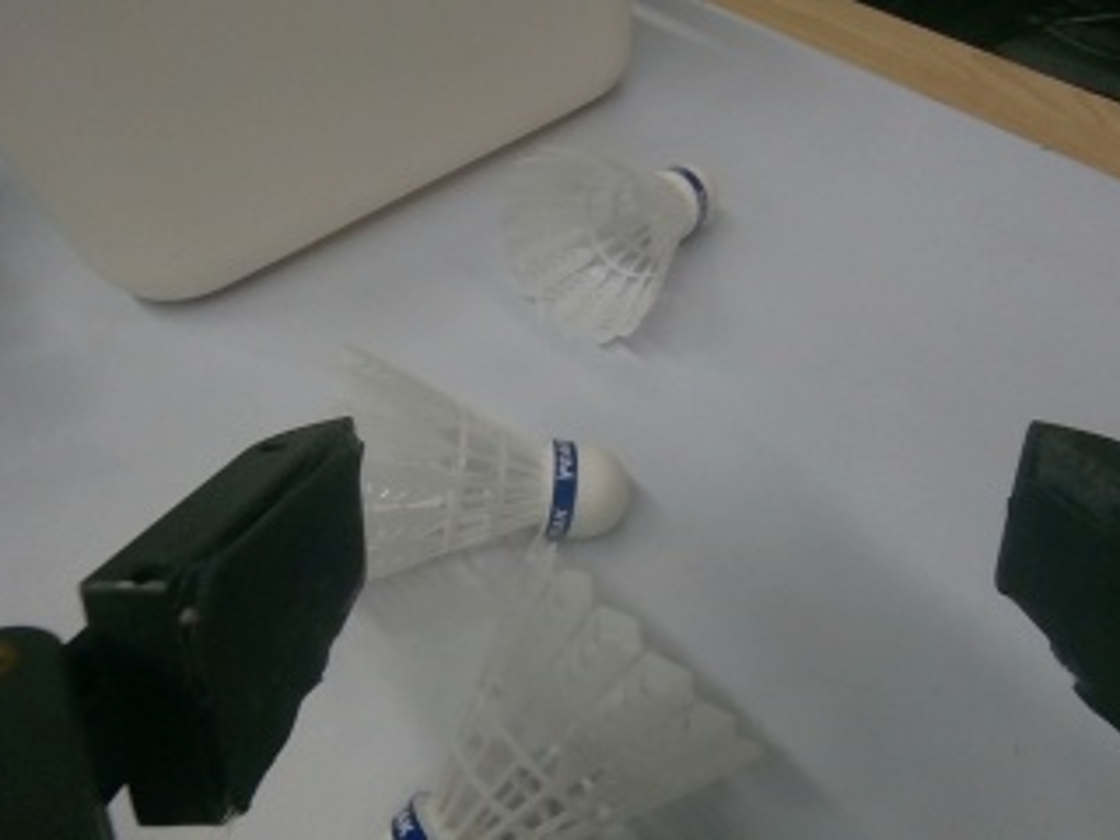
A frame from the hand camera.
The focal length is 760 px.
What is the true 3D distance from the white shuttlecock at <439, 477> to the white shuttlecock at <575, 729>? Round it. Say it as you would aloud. Seven centimetres
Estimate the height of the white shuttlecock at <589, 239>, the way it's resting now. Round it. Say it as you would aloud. Four centimetres
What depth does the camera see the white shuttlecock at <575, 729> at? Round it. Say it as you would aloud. Fourteen centimetres
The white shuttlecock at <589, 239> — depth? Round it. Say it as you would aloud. Twenty-eight centimetres
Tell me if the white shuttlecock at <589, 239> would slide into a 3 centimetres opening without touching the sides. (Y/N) N
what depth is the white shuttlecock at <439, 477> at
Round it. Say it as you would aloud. Eighteen centimetres
